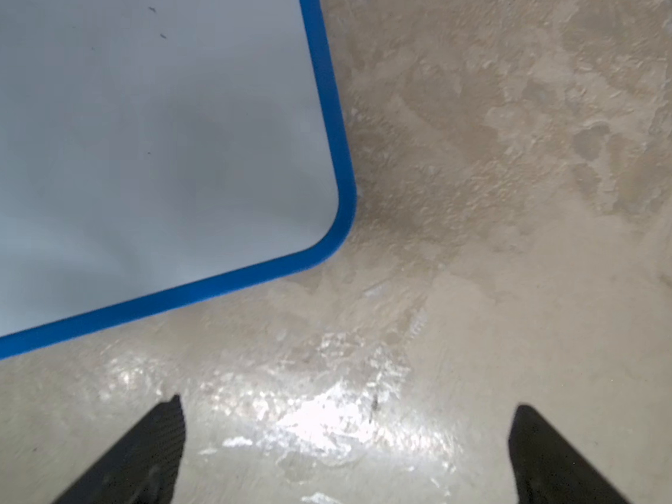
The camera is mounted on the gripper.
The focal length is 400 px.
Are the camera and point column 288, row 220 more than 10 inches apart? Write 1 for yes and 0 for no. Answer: 0
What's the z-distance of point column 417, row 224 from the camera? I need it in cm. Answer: 13.1
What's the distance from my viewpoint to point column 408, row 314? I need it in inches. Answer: 5.4
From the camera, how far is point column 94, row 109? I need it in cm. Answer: 10.6
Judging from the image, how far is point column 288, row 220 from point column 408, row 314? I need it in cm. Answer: 5.2
